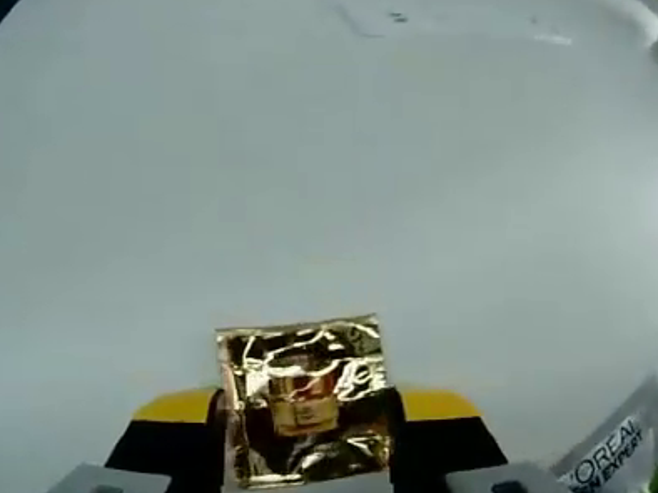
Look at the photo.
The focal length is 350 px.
Comparing point x=136, y=72 and point x=186, y=281, the smaller distance from the camera belongs to point x=186, y=281.
Comparing point x=132, y=69 and point x=226, y=188, the smaller distance from the camera belongs to point x=226, y=188.
Comparing point x=75, y=149 and point x=253, y=383, the smaller distance from the camera belongs to point x=253, y=383.
From the viewpoint of this photo, point x=149, y=39 is 0.218 metres away.
The segment joining point x=226, y=188 and point x=149, y=39 has a length of 0.174 metres.
